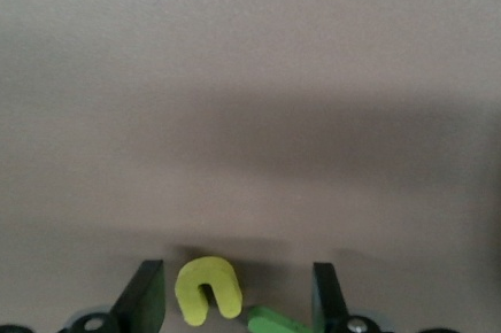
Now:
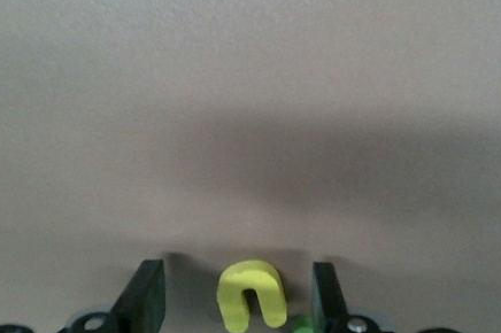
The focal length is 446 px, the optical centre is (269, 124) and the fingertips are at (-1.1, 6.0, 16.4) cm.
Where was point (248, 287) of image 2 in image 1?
[204, 281]
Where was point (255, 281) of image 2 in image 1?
[211, 275]
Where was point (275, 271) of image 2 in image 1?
[231, 264]
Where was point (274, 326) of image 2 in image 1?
[229, 317]
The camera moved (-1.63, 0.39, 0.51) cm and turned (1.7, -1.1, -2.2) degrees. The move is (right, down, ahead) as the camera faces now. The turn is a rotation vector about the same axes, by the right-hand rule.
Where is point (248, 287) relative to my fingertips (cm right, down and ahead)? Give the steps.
In image 1: (204, 281)
Lens distortion: small
Corrected for the turn = (204, 281) rotated by (-1.7, 1.1, 2.2) degrees = (206, 293)
Parallax in x = 206 - 248 = -42 px
Pixels from centre = 206 - 269 = -63 px
Depth = (focal length × move right - pixels from centre × move ahead) / parallax = (446 × (-1.63) - (-63) × 0.51) / (-42) = (-726.98 - (-32.13)) / (-42) = -694.85 / (-42) = 16.5 cm
Right of the camera = (x - centre x) × depth / focal length = (248 - 269) × 16.5 / 446 = -0.8 cm
Down from the camera = (y - centre y) × depth / focal length = (287 - 124) × 16.5 / 446 = 6.0 cm
From the fingertips = (right, down, depth) - fingertips = (-0.8, 6.0, 16.5) - (-1.1, 6.0, 16.4) = (0.3, 0.0, 0.1) cm
Would the fingertips close on that exact spot? yes
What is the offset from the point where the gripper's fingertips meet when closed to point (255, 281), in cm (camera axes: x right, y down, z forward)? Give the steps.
In image 1: (211, 275)
Lens distortion: small
Corrected for the turn = (211, 275) rotated by (-1.7, 1.1, 2.2) degrees = (213, 287)
Parallax in x = 213 - 255 = -42 px
Pixels from centre = 213 - 269 = -56 px
Depth = (focal length × move right - pixels from centre × move ahead) / parallax = (446 × (-1.63) - (-56) × 0.51) / (-42) = (-726.98 - (-28.56)) / (-42) = -698.42 / (-42) = 16.6 cm
Right of the camera = (x - centre x) × depth / focal length = (255 - 269) × 16.6 / 446 = -0.5 cm
Down from the camera = (y - centre y) × depth / focal length = (281 - 124) × 16.6 / 446 = 5.8 cm
From the fingertips = (right, down, depth) - fingertips = (-0.5, 5.8, 16.6) - (-1.1, 6.0, 16.4) = (0.6, -0.2, 0.2) cm
Would the fingertips close on that exact spot? yes
